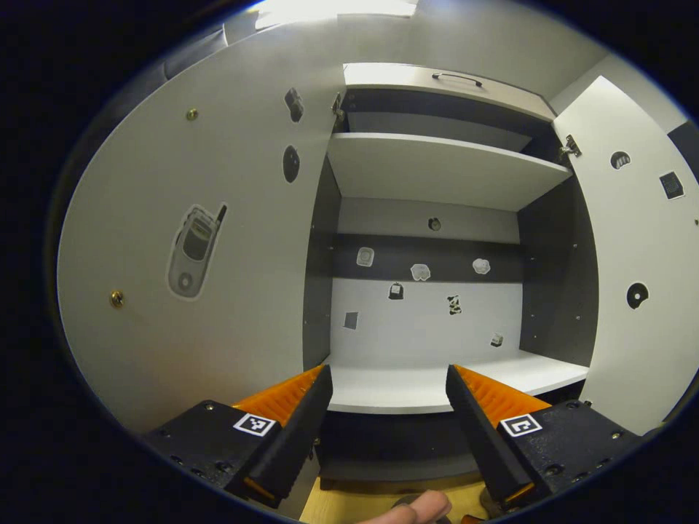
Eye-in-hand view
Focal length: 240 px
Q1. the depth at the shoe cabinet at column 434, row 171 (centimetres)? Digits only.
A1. 41.7

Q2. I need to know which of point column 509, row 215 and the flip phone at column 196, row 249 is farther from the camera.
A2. point column 509, row 215

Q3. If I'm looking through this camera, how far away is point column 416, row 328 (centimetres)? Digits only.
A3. 50.8

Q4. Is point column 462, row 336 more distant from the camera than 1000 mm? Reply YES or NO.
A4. NO

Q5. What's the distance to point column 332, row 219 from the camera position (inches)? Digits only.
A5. 19.6

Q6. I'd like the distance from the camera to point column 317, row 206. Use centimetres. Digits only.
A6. 37.8

